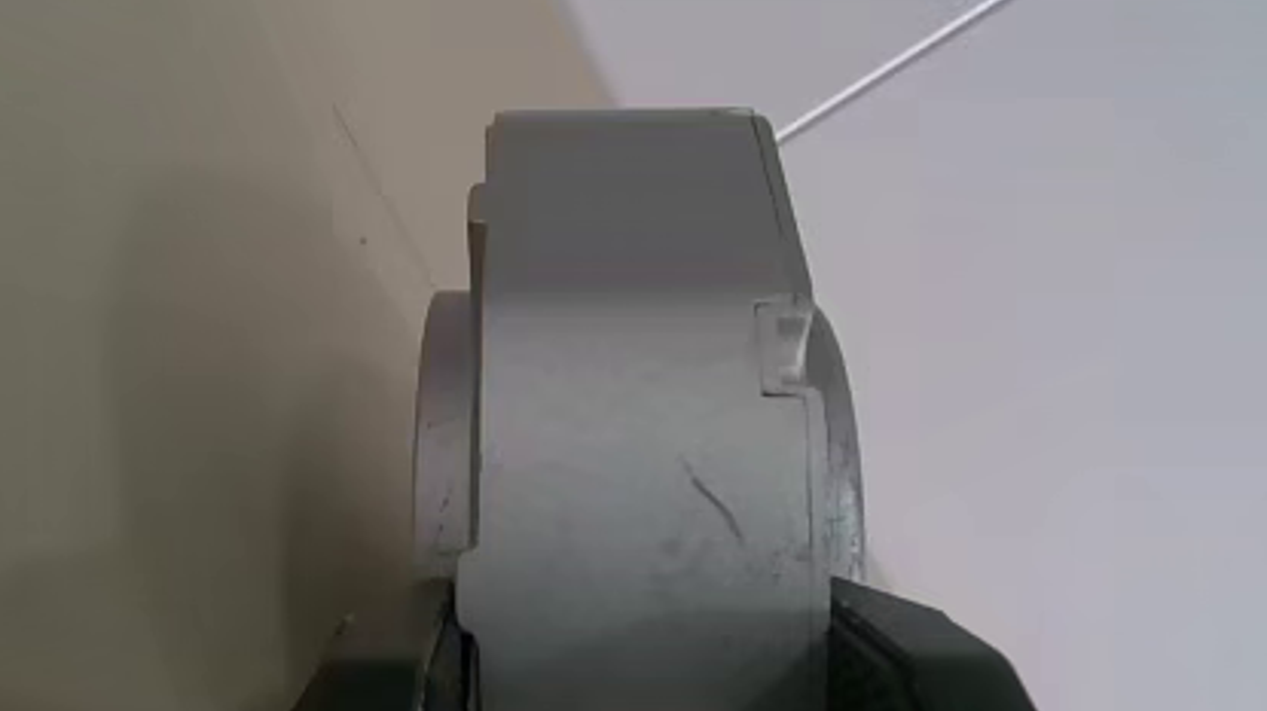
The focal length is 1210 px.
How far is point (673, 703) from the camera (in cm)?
8.6
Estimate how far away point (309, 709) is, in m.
0.072
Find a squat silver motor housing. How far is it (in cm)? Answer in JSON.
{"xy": [633, 440], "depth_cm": 8.7}
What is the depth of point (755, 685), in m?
0.085
